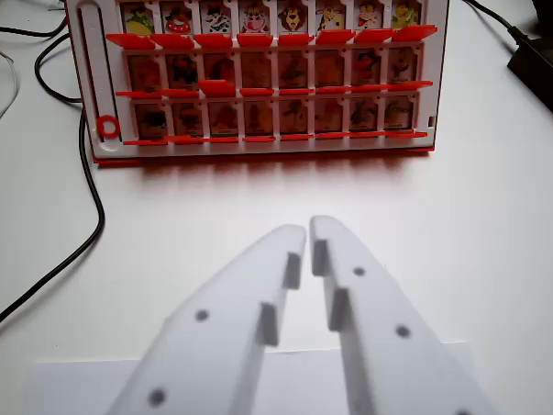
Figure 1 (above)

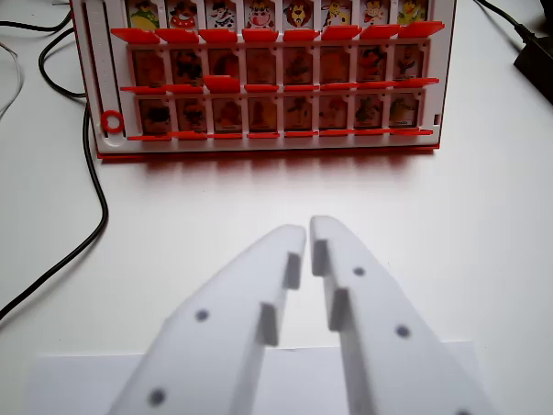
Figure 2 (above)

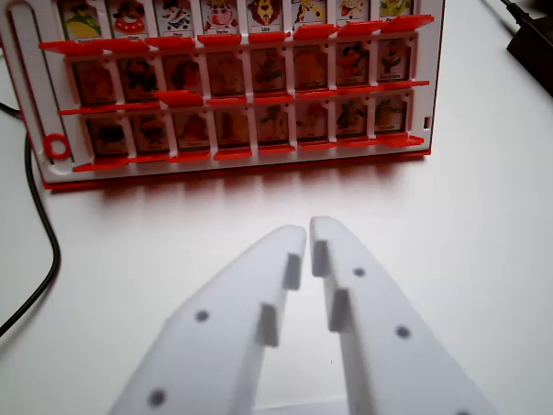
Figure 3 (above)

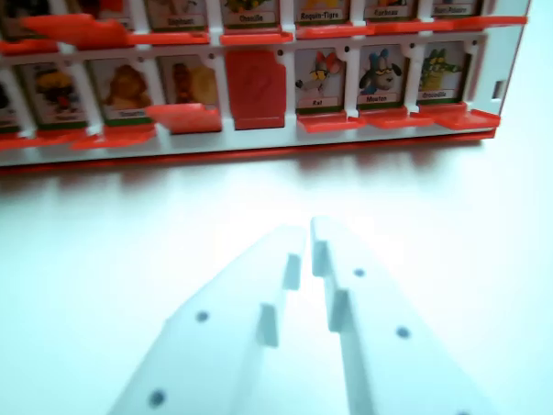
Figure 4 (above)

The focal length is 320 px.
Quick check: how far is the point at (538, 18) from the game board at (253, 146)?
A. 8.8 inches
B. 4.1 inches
A. 8.8 inches
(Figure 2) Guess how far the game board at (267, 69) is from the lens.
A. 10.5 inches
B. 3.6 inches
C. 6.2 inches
A. 10.5 inches
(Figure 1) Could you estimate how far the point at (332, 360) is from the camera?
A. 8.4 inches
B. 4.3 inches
A. 8.4 inches
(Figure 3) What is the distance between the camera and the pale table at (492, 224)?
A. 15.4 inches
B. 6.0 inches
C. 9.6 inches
C. 9.6 inches
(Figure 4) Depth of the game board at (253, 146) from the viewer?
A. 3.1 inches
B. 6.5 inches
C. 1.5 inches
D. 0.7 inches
B. 6.5 inches
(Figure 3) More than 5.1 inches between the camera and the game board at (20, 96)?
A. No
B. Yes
B. Yes
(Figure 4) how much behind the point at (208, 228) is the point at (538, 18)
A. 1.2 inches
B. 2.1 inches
B. 2.1 inches
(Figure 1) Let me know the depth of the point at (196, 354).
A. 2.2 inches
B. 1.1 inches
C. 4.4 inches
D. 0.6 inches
A. 2.2 inches
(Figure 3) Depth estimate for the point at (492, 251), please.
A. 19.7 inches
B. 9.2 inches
B. 9.2 inches
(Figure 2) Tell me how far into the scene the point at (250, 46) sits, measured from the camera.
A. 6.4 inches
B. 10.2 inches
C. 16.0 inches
B. 10.2 inches
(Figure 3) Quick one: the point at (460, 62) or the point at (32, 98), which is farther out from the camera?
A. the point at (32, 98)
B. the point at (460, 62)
B. the point at (460, 62)
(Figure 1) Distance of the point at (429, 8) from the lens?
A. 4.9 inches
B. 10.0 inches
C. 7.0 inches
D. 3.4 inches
B. 10.0 inches
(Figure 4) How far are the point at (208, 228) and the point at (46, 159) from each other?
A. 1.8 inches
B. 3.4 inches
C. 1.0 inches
B. 3.4 inches
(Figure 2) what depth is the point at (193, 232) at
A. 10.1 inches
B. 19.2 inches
A. 10.1 inches
